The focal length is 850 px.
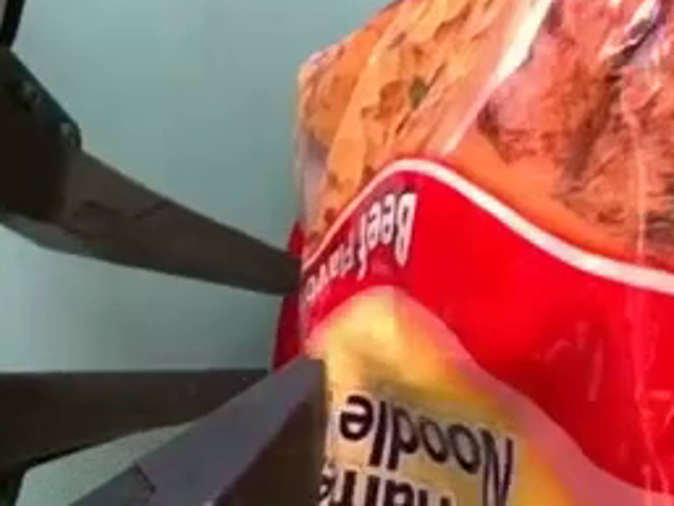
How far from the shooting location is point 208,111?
0.25 m

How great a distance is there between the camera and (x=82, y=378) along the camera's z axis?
0.18 metres

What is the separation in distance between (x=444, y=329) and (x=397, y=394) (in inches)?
0.49

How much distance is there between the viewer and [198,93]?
0.26 meters

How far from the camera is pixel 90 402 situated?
0.587 feet

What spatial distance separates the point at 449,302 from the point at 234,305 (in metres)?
0.12

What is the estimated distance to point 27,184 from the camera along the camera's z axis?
180 millimetres

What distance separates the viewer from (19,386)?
6.88 inches

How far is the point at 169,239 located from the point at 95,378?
32 millimetres

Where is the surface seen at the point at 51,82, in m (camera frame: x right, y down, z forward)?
(-0.109, -0.066, 0.351)

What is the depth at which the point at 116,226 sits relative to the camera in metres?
0.19

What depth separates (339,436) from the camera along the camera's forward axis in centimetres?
11.7

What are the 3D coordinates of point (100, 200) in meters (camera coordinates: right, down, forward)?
(-0.048, -0.011, 0.185)

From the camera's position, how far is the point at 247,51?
0.805 ft

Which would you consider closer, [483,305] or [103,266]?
[483,305]

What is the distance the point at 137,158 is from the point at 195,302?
6.9 centimetres

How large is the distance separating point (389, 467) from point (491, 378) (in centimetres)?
2.3

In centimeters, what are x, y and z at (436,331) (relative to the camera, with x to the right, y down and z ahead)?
(1.2, 1.0, 10.4)

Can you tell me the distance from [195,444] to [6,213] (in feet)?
0.37
